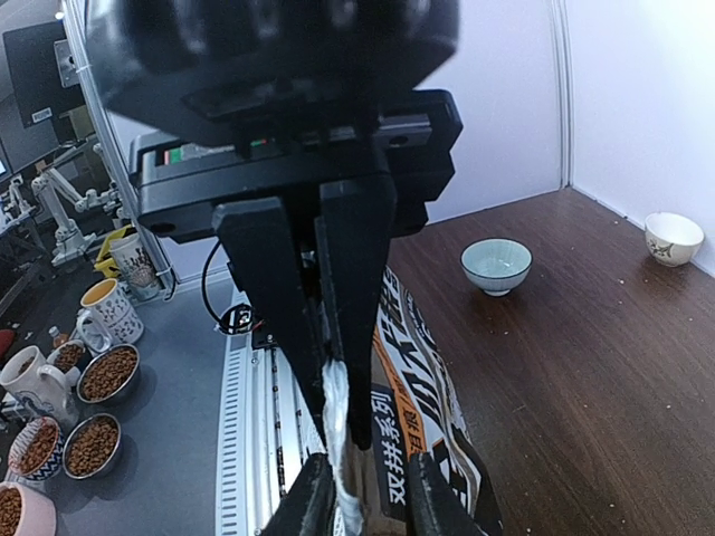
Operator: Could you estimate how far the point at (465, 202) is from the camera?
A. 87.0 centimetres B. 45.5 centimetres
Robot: A. 87.0 centimetres
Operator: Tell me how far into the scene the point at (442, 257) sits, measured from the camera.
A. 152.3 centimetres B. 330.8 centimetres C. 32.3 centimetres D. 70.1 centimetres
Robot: D. 70.1 centimetres
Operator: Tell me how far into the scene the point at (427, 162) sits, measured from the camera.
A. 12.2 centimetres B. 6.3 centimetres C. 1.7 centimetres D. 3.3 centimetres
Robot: A. 12.2 centimetres
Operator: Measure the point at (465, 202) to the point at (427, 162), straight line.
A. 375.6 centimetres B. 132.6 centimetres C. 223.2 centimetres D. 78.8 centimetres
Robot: D. 78.8 centimetres
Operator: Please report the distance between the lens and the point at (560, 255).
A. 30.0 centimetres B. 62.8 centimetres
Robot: B. 62.8 centimetres
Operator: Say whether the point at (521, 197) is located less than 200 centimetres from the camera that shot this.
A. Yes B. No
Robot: A. Yes
